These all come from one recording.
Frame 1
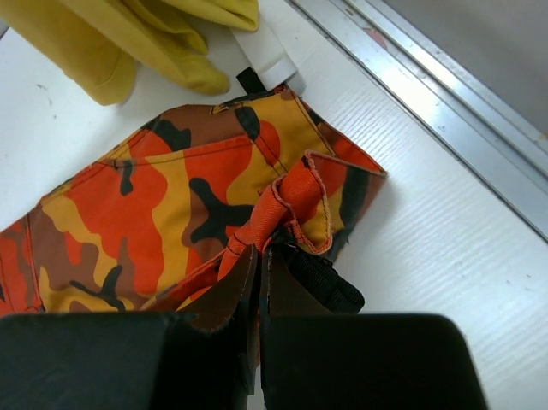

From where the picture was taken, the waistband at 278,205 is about 13.8 cm away.
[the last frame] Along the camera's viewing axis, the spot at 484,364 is 21.8 cm out.
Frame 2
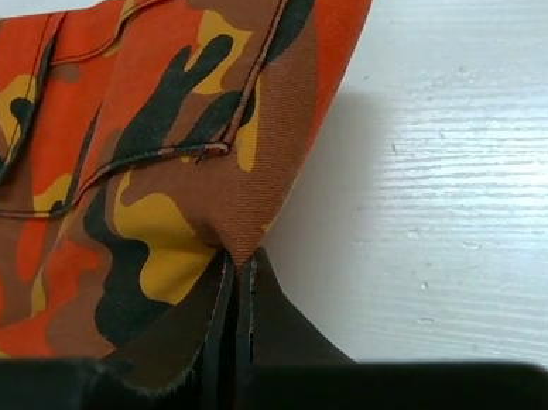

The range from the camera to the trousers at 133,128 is 17.3 cm.
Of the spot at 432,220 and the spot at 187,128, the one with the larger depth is the spot at 432,220.
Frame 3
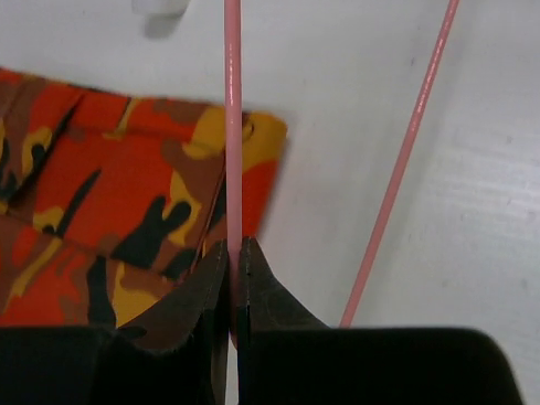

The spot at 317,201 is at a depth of 23.6 cm.
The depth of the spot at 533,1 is 21.6 cm.
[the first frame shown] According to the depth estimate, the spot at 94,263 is 31.5 cm from the camera.
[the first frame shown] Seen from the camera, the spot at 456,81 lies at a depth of 24.6 cm.
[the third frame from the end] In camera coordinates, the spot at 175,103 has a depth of 33.0 cm.
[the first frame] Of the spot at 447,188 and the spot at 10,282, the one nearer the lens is the spot at 447,188.
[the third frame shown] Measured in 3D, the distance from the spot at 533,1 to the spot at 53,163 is 30.0 cm.
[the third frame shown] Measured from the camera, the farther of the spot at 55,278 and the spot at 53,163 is the spot at 53,163.
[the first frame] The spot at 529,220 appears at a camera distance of 21.8 cm.
